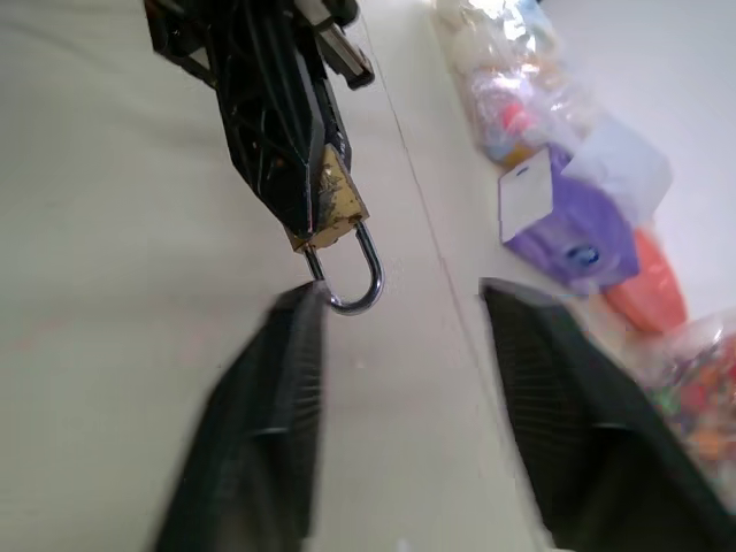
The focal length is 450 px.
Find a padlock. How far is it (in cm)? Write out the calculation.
Position in the image: (343, 212)
Edge pixels: (298, 251), (367, 216)
Apparent size = √((367 - 298)² + (251 - 216)²) = 77 px
Physical size ≈ 2.4 cm
Distance = focal length × physical size / apparent size = 450 × 2.4 / 77 = 14.0 cm
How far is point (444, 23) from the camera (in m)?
0.533
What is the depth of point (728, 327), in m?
0.372
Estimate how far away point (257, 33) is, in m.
0.127
